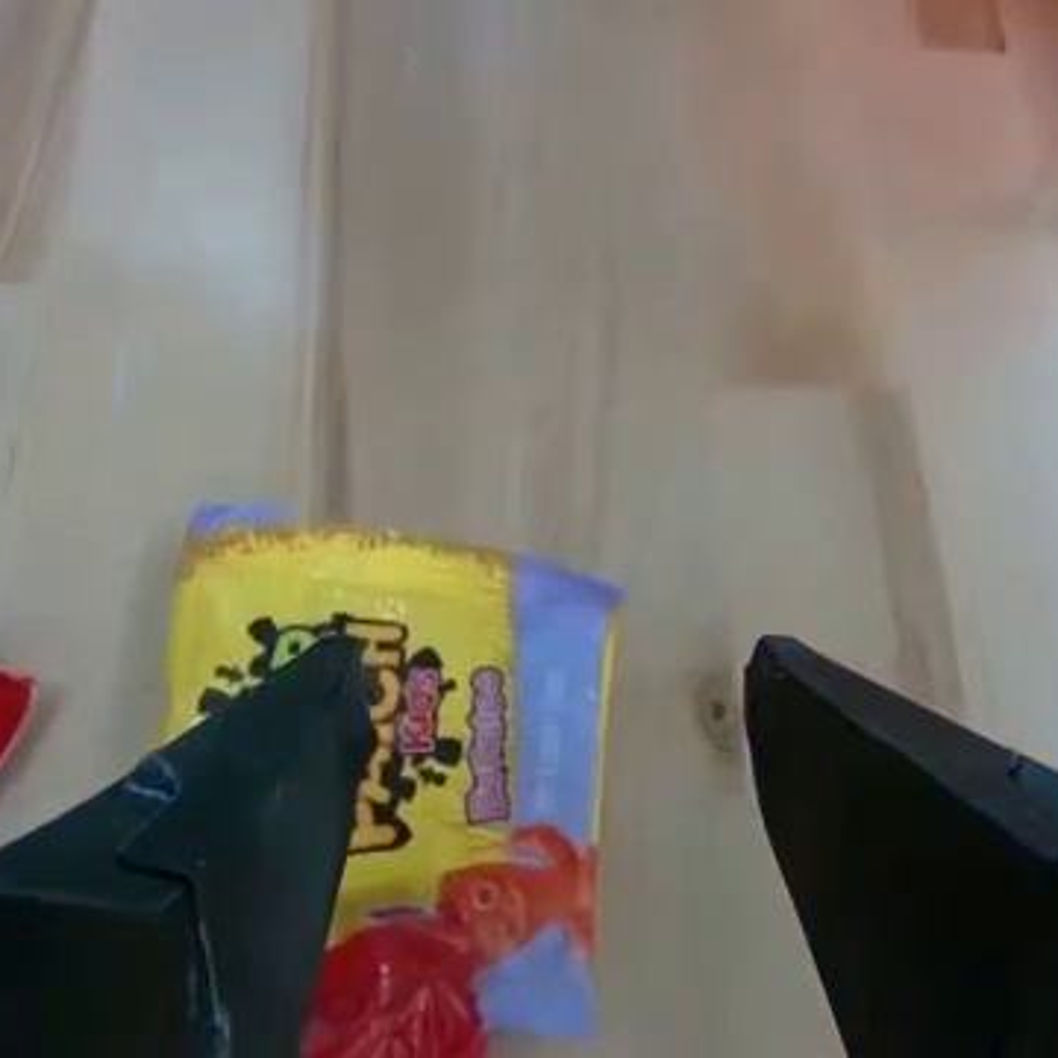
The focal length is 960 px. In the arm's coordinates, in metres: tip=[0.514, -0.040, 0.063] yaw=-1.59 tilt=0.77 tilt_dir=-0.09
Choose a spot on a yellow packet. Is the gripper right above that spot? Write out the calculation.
Yellow packet: at (401, 747)
Going straight down, the gripper lands at: (522, 763)
Gap right in the image: about -0.020 m
Gap up in the image: about 0.002 m
Image right, in the arm's axes = (cos(yaw), sin(yaw)) = (cos(-1.59), sin(-1.59)) = (-0.019, -1.000)
Image up, in the arm's axes = (-sin(yaw), cos(yaw)) = (1.000, -0.019)
Move = gap right * image right + gap up * image up = -0.020 * (-0.019, -1.000) + 0.002 * (1.000, -0.019) = (0.002, 0.020) m
Goal = tip + move = (0.514, -0.040) + (0.002, 0.020) = (0.516, -0.020) m
Distance to move = sqrt(0.002^2 + 0.020^2) = 0.02010 m
Lined up (within 0.02 m)? 0.02010 >= 0.02, so no
